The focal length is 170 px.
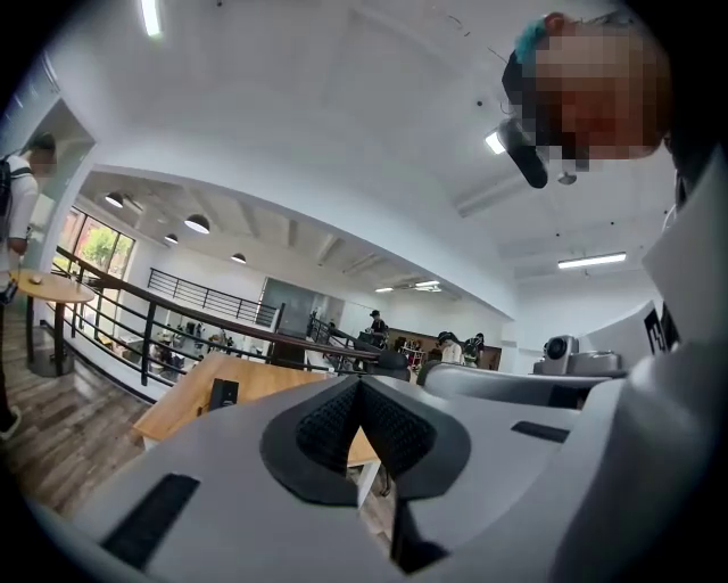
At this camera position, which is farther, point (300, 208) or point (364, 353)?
point (364, 353)

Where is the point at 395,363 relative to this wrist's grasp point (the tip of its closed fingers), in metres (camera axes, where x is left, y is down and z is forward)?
(-0.336, 0.701, 1.587)

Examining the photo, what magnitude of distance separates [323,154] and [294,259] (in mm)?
5834

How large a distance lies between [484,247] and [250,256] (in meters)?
7.72

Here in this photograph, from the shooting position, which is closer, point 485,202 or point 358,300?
point 485,202

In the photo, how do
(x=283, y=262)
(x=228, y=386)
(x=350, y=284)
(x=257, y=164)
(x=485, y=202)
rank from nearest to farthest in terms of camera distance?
(x=228, y=386), (x=257, y=164), (x=485, y=202), (x=283, y=262), (x=350, y=284)

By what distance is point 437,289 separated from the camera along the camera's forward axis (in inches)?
195.42

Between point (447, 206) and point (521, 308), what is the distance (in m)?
3.18

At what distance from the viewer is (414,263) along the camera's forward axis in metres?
2.05

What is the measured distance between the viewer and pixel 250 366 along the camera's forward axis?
110.2 centimetres

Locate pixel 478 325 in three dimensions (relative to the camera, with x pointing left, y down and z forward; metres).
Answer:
(-3.309, 0.955, 4.312)

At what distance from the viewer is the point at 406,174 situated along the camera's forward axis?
2173 mm

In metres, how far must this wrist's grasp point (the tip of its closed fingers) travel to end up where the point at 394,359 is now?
1.76

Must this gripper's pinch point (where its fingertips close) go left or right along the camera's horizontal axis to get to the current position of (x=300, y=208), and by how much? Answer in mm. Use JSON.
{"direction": "left", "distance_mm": 606}

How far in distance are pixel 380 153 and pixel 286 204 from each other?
157.9 cm

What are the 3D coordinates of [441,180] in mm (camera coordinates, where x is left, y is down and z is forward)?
(-1230, -1722, 2244)

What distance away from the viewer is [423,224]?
7.261ft

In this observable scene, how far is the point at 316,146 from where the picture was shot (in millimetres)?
1659

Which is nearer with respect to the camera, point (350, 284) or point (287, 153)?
point (287, 153)

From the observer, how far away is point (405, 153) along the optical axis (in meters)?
1.99

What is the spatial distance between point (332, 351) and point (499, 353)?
4353 mm

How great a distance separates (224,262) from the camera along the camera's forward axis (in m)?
5.91

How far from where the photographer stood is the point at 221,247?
5.69m

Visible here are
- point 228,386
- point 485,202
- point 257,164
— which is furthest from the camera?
point 485,202

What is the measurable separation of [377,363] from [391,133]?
2844 mm

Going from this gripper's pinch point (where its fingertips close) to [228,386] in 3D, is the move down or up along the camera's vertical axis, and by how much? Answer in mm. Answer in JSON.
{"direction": "down", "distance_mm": 380}

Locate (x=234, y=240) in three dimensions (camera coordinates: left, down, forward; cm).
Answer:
(522.8, -209.2, 595.4)
